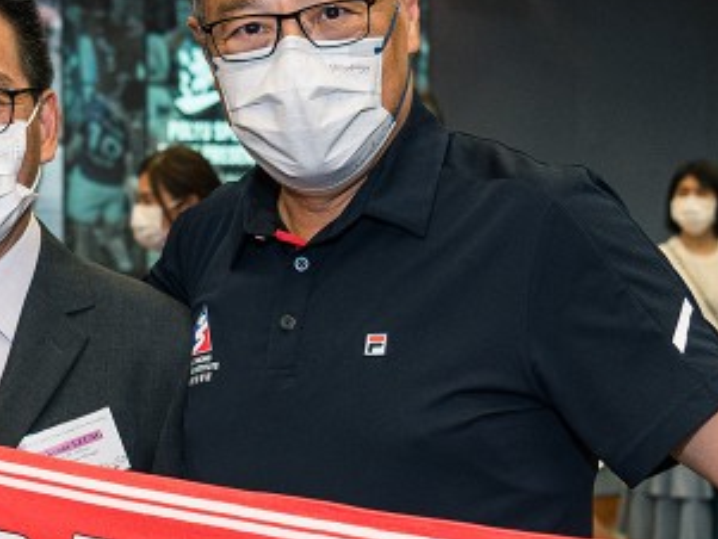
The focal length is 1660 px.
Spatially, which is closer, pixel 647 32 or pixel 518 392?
pixel 518 392

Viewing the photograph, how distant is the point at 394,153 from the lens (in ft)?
6.41

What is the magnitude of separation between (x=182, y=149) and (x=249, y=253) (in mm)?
3143

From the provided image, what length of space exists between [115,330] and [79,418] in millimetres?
120

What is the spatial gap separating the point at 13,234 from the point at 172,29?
19.6ft

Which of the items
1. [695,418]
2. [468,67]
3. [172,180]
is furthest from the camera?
[468,67]

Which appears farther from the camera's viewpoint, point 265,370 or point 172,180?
point 172,180

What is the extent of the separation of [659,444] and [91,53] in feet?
20.5

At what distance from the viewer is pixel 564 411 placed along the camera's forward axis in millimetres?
1773

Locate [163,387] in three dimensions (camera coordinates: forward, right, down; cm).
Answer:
(195, -23, 14)

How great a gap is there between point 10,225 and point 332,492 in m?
0.56

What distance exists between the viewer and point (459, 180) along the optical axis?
1.89 metres

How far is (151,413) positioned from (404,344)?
0.35 metres

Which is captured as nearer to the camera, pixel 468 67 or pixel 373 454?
pixel 373 454

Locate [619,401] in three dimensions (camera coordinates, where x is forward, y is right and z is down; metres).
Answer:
(1.74, 0.27, 0.14)

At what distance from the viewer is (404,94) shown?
2.00 meters

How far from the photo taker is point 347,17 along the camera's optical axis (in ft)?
6.33

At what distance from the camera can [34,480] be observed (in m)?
1.81

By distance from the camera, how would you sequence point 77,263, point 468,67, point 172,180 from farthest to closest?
point 468,67
point 172,180
point 77,263

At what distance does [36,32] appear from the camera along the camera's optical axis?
2054 mm

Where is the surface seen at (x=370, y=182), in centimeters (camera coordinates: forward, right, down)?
(193, 1, -10)

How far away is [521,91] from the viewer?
9640 millimetres

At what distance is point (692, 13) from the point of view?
10.5 meters
